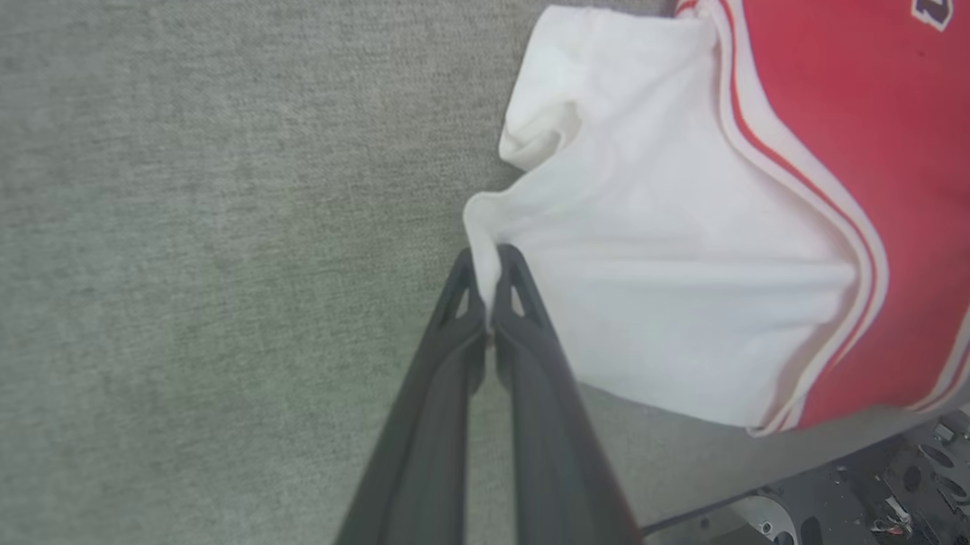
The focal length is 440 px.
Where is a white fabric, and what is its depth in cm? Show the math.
Position in the image: (692, 267)
Edges: (604, 388), (717, 93)
Size in the image = √((717 - 604)² + (388 - 93)²) = 316 px
Actual size ≈ 9.6 cm
Distance from the camera = focal length × actual size / size in the image = 440 × 9.6 / 316 = 13.4 cm
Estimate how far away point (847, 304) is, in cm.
13.9
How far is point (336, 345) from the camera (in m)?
0.12
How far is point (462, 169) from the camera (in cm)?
12.2
